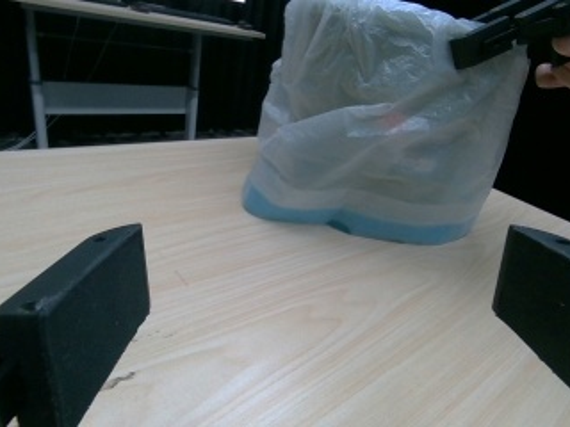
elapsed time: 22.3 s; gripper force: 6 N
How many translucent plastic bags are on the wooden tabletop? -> One
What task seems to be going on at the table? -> Handling a plastic bag with grippers
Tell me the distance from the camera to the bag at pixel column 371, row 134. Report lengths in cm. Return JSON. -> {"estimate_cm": 33.6}
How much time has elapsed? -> 22.3 s
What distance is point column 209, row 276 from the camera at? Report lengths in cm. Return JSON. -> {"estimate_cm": 29.6}
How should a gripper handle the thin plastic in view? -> Pinch the rim gently, without tearing it
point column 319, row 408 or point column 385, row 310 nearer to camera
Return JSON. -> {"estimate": "point column 319, row 408"}
